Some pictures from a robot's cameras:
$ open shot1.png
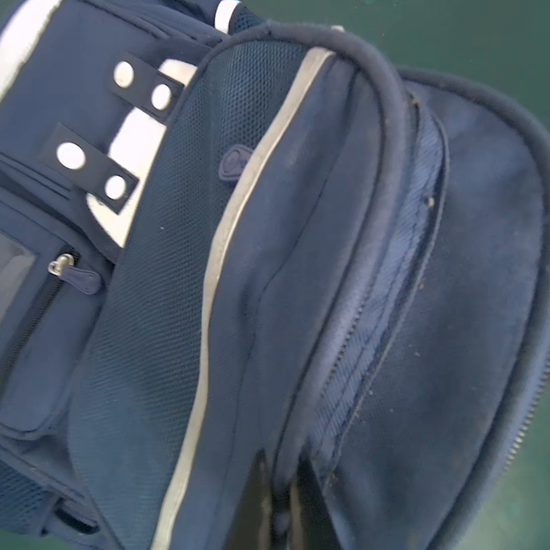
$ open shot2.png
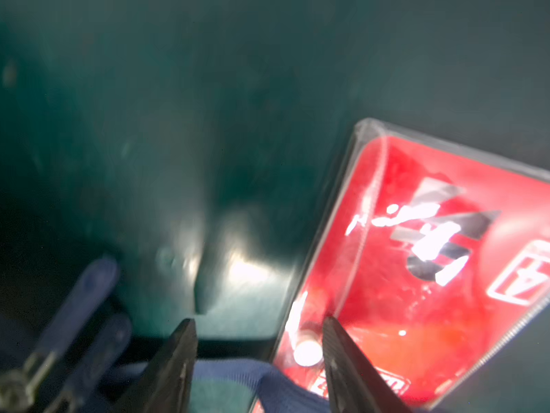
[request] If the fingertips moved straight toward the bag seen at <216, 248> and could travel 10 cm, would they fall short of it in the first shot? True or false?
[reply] False.
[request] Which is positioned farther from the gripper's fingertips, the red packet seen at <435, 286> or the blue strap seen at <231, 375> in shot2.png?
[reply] The red packet.
